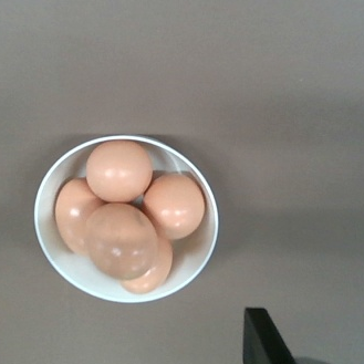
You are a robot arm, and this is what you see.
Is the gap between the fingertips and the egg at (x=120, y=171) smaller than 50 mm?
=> no
